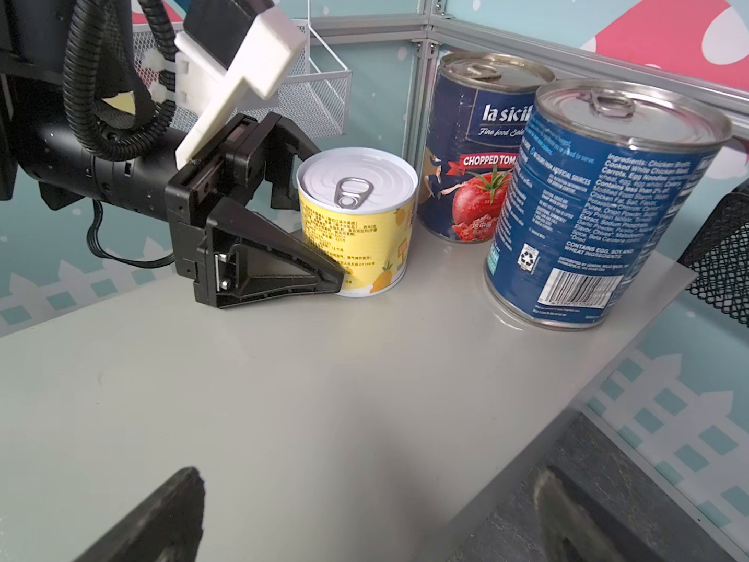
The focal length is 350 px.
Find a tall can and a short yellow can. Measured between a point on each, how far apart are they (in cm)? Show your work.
Tall can: pixel (619, 147), depth ≈ 14.8 cm
Short yellow can: pixel (358, 186), depth ≈ 21.4 cm
Gap in the image plane ≈ 11.2 cm
Depth gap = 21.4 - 14.8 = 6.6 cm
Straight-line distance = sqrt(gap in the image plane^2 + depth gap^2) = sqrt(11.2^2 + 6.6^2) = 13.0 cm
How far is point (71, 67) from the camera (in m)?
0.143
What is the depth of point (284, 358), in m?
0.197
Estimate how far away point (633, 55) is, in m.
0.412
